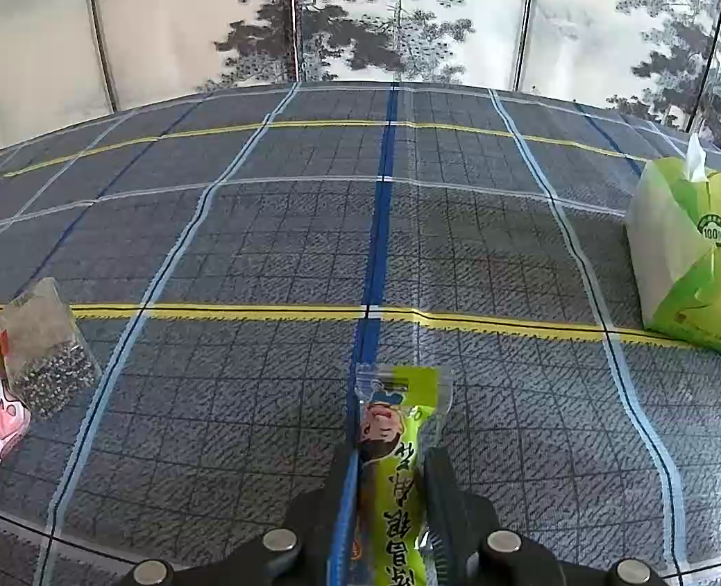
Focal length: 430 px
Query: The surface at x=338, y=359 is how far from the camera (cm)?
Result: Approximately 15.3 cm.
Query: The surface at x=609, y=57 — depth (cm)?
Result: Approximately 75.7 cm.
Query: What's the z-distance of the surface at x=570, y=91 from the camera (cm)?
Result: Approximately 84.7 cm.
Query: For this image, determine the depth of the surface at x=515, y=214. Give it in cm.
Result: Approximately 22.5 cm.
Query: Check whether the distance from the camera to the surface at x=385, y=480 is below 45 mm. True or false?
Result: False.
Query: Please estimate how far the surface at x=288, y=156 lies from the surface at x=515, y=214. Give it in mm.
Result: Approximately 156 mm.
